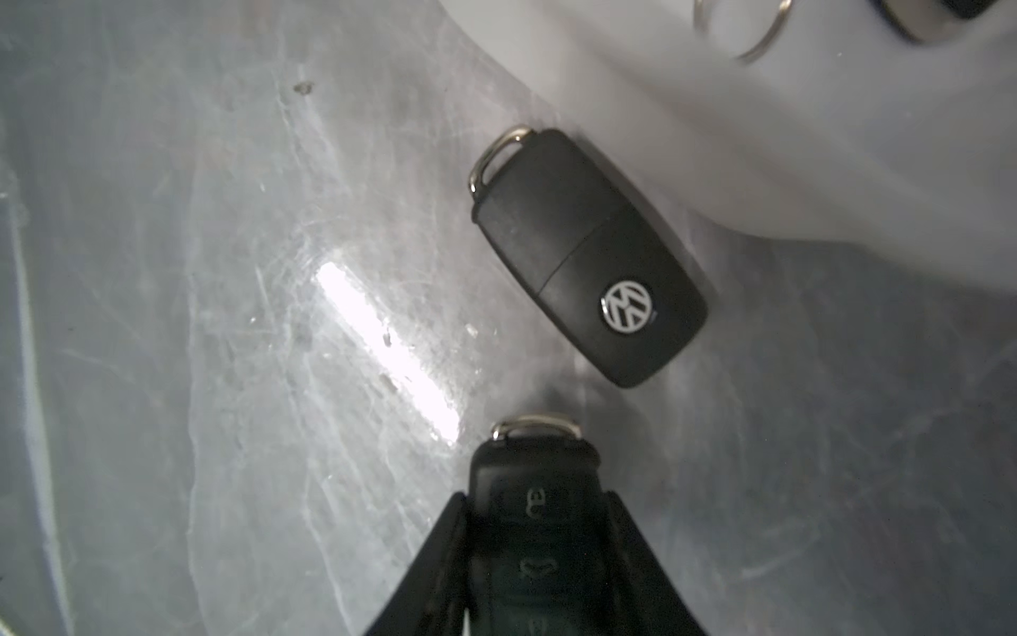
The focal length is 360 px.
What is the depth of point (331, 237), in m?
0.102
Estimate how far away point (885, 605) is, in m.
0.109
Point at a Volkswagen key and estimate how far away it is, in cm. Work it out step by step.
Position in the image: (589, 257)
Endpoints: (494, 142), (678, 353)
Size in pixels = √((678 − 494)² + (353 − 142)²) = 280 px
True size ≈ 7.1 cm
Depth = focal length × true size ÷ size in pixels = 360 × 7.1 ÷ 280 = 9.1 cm
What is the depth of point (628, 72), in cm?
9.5
